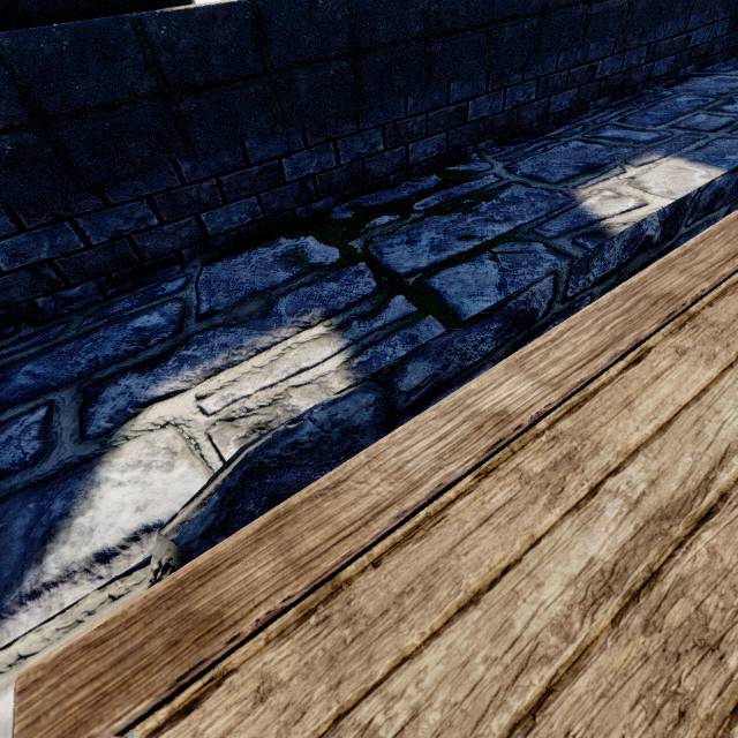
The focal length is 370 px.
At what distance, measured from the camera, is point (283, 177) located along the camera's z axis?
221 cm

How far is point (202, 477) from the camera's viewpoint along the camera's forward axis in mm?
1095

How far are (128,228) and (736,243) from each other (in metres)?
2.83

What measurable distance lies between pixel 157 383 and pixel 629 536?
1560mm

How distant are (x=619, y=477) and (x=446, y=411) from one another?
47cm

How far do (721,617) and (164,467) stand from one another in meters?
1.40

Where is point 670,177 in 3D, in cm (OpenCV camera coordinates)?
(178, -113, 218)

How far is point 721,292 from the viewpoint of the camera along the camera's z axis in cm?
142

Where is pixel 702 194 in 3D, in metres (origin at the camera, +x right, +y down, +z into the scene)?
(1.92, -1.00, 2.12)

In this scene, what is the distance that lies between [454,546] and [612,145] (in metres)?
3.12

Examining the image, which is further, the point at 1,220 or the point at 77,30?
the point at 1,220

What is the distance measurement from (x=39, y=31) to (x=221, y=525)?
1986 mm

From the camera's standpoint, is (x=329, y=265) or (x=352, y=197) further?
(x=352, y=197)

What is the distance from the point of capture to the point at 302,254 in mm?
2043

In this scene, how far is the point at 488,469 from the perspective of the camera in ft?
3.34

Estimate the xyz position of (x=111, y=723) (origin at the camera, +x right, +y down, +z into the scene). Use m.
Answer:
(-0.48, 0.67, 0.69)

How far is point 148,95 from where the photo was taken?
168 cm

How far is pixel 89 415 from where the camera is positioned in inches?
52.8

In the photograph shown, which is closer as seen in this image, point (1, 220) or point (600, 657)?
point (600, 657)

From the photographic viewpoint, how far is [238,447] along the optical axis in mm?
1157

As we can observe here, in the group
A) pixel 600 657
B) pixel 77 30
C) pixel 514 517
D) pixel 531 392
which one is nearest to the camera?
pixel 600 657

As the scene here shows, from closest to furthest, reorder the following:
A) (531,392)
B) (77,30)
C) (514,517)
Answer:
(514,517) → (531,392) → (77,30)

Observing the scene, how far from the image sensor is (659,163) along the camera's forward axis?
2.34 metres
